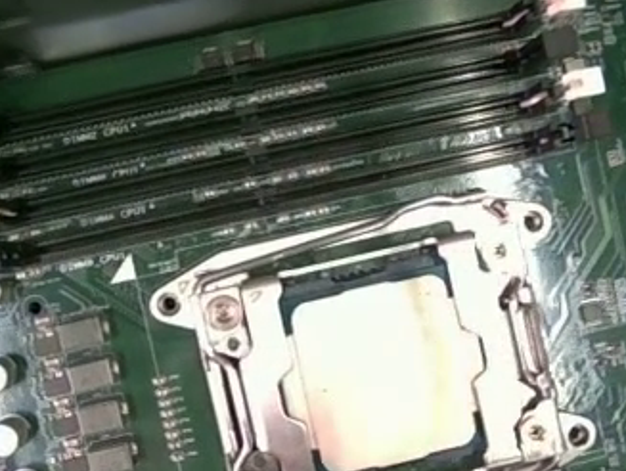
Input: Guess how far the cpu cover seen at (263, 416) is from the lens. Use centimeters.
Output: 18.0
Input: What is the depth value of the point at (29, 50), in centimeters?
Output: 18.1
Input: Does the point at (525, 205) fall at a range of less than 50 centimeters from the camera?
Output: Yes
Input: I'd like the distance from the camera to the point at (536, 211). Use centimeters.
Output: 19.6
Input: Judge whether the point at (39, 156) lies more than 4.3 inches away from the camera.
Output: Yes
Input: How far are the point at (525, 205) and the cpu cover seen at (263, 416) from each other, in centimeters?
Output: 8.5
